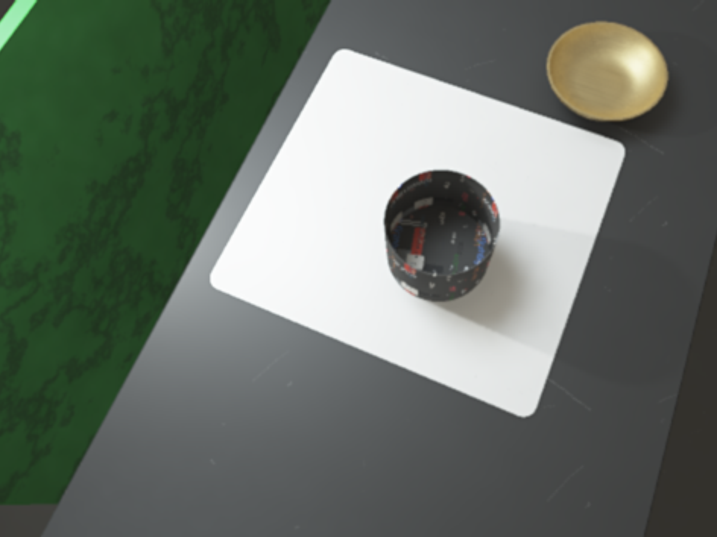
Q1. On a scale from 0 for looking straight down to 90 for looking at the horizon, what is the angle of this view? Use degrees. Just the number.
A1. 21

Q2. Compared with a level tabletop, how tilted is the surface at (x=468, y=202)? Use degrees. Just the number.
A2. 90

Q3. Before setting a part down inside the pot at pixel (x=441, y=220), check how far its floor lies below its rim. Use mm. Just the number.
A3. 86

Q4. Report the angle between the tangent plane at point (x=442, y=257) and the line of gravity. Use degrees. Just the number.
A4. 90

